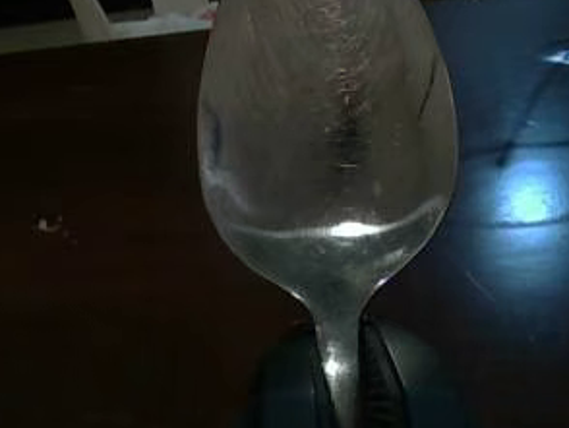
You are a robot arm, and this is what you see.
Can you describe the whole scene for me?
A shiny, scratched metal spoon points away from the camera, with its handle between the dark gripper fingers at the bottom of the view. Beneath it is a dark surface, brown on the left and bluish on the right, where a bright light is reflected. Some pale, slatted shapes show at the top left.
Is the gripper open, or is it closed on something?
Closed on something
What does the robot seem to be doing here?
Holding a spoon over a table
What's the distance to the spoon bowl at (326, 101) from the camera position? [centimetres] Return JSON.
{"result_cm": 11.9}
